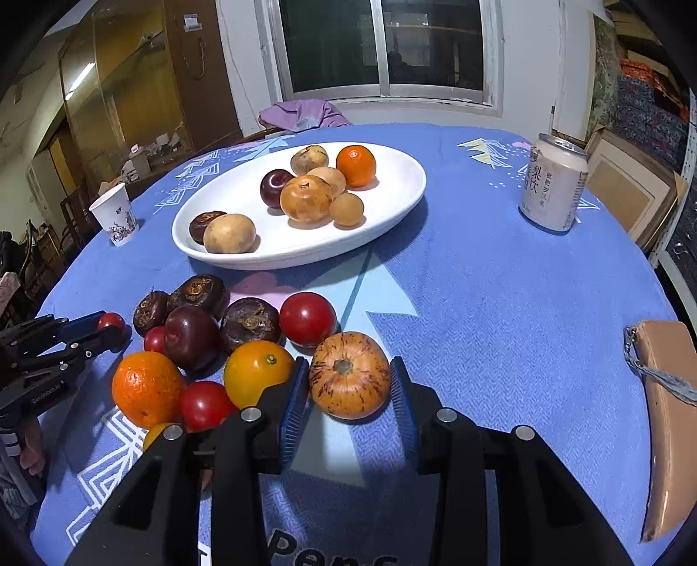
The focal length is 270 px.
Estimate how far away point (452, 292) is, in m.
0.172
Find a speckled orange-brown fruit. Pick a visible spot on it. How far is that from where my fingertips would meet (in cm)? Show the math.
Where the fingertips would meet: pixel (352, 371), depth ≈ 12.9 cm
Speckled orange-brown fruit: pixel (350, 375), depth ≈ 10.9 cm
Forward = object depth − fingertip depth = 10.9 − 12.9 = -2.0 cm
Right of the fingertips ≈ -0.1 cm
Down from the fingertips ≈ -0.4 cm
Distance = √(forward² + right² + down²) = √((-2.0)² + (-0.1)² + (-0.4)²) = 2.0 cm
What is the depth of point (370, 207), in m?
0.242
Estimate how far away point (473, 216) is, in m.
0.234
